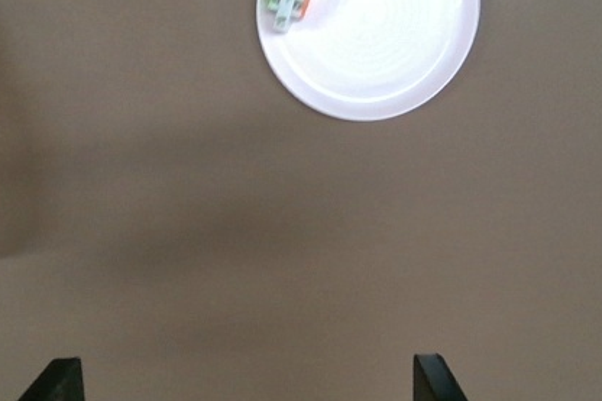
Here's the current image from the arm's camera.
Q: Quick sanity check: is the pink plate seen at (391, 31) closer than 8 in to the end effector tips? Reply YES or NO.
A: NO
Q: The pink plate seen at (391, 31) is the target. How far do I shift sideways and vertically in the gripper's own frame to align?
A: right by 4.2 in, up by 5.3 in
